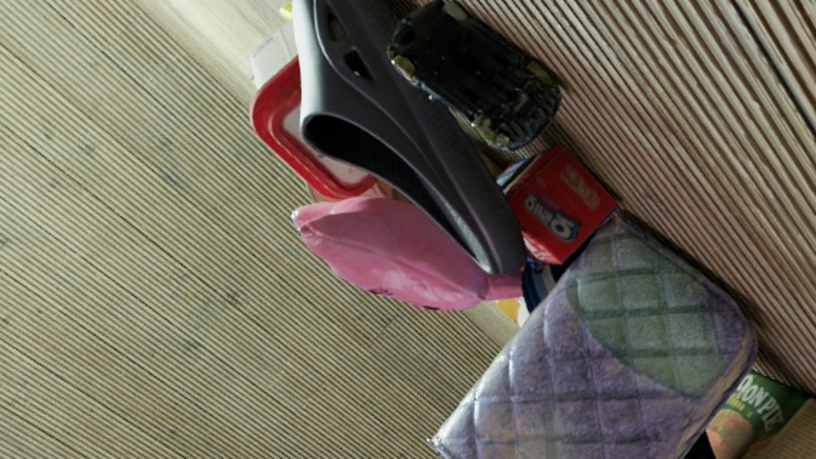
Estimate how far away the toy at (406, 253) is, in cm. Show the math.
Edges: (292, 219), (519, 287)
Actual size ≈ 17.7 cm
Size in pixels = √((519 - 292)² + (287 - 219)²) = 237 px
Focal length ≈ 1310 px
Distance from the camera = focal length · actual size / size in pixels = 1310 · 17.7 / 237 = 97.8 cm
